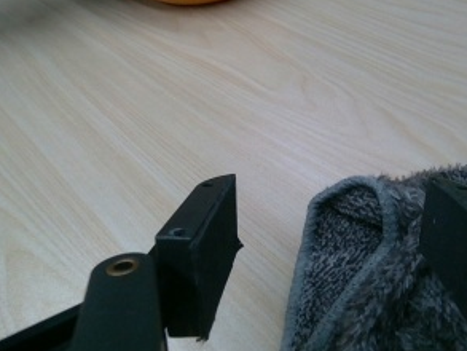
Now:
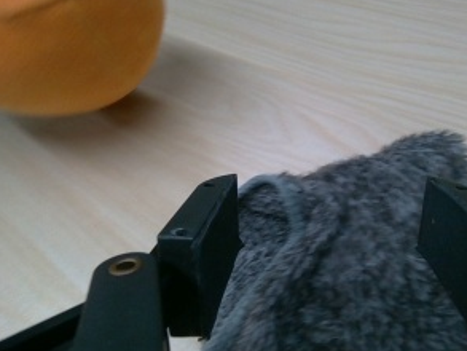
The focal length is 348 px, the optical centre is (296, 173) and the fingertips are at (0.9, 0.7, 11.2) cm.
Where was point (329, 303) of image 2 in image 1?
[433, 332]
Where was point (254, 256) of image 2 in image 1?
[335, 261]
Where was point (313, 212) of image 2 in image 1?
[412, 224]
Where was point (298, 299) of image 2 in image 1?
[395, 320]
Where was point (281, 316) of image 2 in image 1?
[379, 340]
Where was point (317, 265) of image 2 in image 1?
[416, 285]
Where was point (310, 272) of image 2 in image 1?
[409, 292]
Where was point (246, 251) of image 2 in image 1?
[326, 255]
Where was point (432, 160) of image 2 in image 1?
out of view
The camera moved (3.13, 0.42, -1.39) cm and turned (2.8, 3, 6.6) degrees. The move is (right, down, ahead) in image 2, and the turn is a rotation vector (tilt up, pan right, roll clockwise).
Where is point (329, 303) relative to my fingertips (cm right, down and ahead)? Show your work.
In image 1: (433, 332)
Lens distortion: small
Without the rotation = (433, 332) rotated by (-2.8, -3, -6.6) degrees = (433, 333)
Disparity in x = 433 - 329 = 104 px
Pixels from centre = 433 - 296 = 137 px
Depth = (focal length · move right - pixels from centre · move ahead) / disparity = (348 · 3.13 - 137 · (-1.39)) / 104 = (1089.24 - (-190.43)) / 104 = 1279.67 / 104 = 12.3 cm
Right of the camera = (x - centre x) · depth / focal length = (329 - 296) · 12.3 / 348 = 1.2 cm
Down from the camera = (y - centre y) · depth / focal length = (303 - 173) · 12.3 / 348 = 4.6 cm
Offset = (right, down, depth) - fingertips = (1.2, 4.6, 12.3) - (0.9, 0.7, 11.2) = (0.3, 3.9, 1.1) cm
Between the fingers? no
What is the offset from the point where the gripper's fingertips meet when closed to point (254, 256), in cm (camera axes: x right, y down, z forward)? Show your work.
In image 1: (335, 261)
Lens distortion: small
Without the rotation = (335, 261) rotated by (-2.8, -3, -6.6) degrees = (328, 275)
Disparity in x = 328 - 254 = 74 px
Pixels from centre = 328 - 296 = 32 px
Depth = (focal length · move right - pixels from centre · move ahead) / disparity = (348 · 3.13 - 32 · (-1.39)) / 74 = (1089.24 - (-44.48)) / 74 = 1133.72 / 74 = 15.3 cm
Right of the camera = (x - centre x) · depth / focal length = (254 - 296) · 15.3 / 348 = -1.8 cm
Down from the camera = (y - centre y) · depth / focal length = (256 - 173) · 15.3 / 348 = 3.6 cm
Offset = (right, down, depth) - fingertips = (-1.8, 3.6, 15.3) - (0.9, 0.7, 11.2) = (-2.7, 2.9, 4.1) cm
Between the fingers? no
